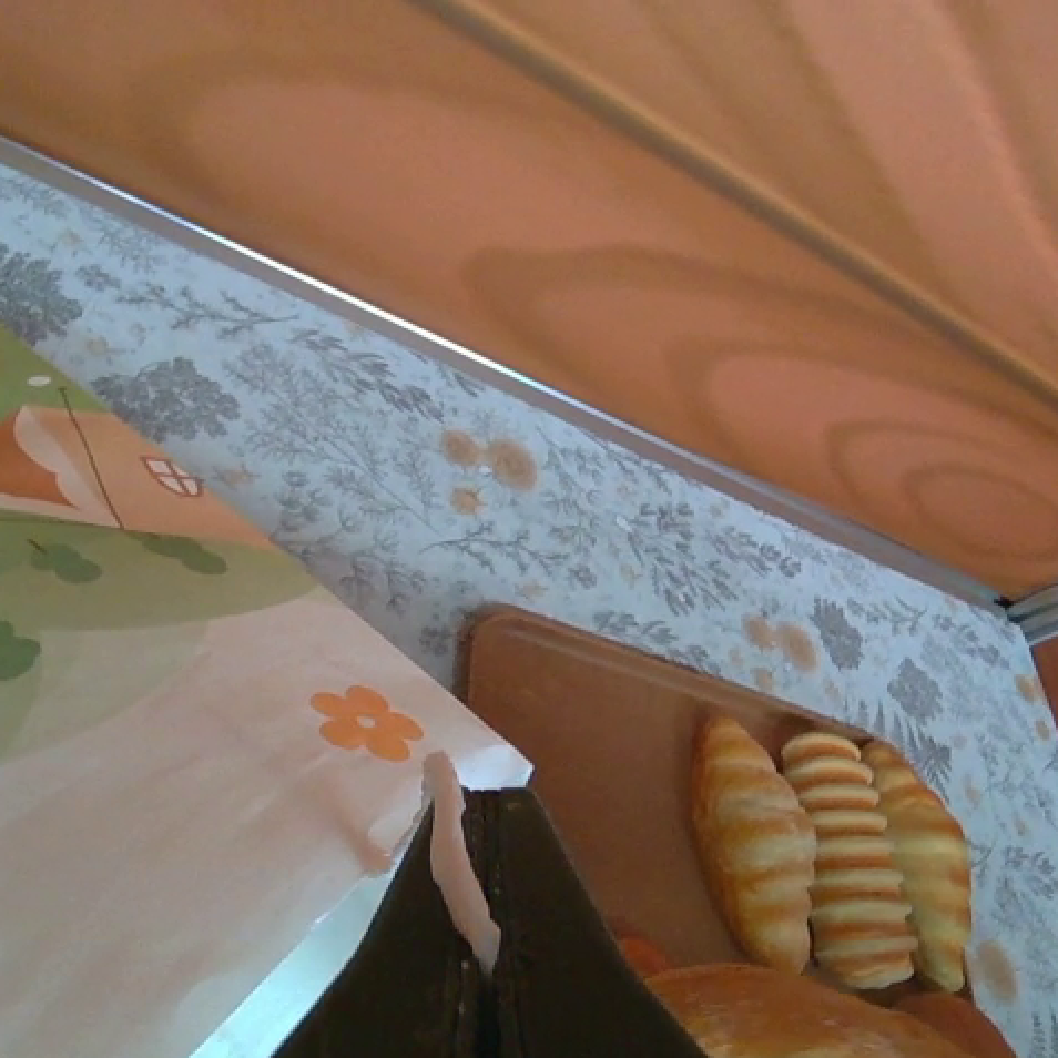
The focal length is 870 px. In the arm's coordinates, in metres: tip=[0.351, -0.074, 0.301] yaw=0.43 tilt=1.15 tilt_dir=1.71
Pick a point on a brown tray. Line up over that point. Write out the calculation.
Brown tray: at (606, 715)
Where the gripper would land: (36, 1029)
Error right in the picture ≈ 0.267 m
Error up in the picture ≈ 0.174 m
Picture right, in the arm's axes = (cos(yaw), sin(yaw)) = (cos(0.43), sin(0.43)) = (0.909, 0.417)
Picture up, in the arm's axes = (-sin(yaw), cos(yaw)) = (-0.417, 0.909)
Move = error right × picture right + error up × picture up = 0.267 × (0.909, 0.417) + 0.174 × (-0.417, 0.909) = (0.170, 0.270) m
Goal = tip + move = (0.351, -0.074) + (0.170, 0.270) = (0.521, 0.196) m
Distance to move = √(0.170² + 0.270²) = 0.319 m
Lined up to begin with (within 0.02 m)? 0.319 ≥ 0.02, so no
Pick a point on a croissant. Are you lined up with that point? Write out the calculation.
Croissant: at (755, 832)
Where the gripper would land: (36, 1029)
Error right in the picture ≈ 0.332 m
Error up in the picture ≈ 0.106 m
Picture right, in the arm's axes = (cos(yaw), sin(yaw)) = (cos(0.43), sin(0.43)) = (0.909, 0.417)
Picture up, in the arm's axes = (-sin(yaw), cos(yaw)) = (-0.417, 0.909)
Move = error right × picture right + error up × picture up = 0.332 × (0.909, 0.417) + 0.106 × (-0.417, 0.909) = (0.258, 0.235) m
Goal = tip + move = (0.351, -0.074) + (0.258, 0.235) = (0.609, 0.161) m
Distance to move = √(0.258² + 0.235²) = 0.349 m
Lined up (within 0.02 m)? 0.349 ≥ 0.02, so no
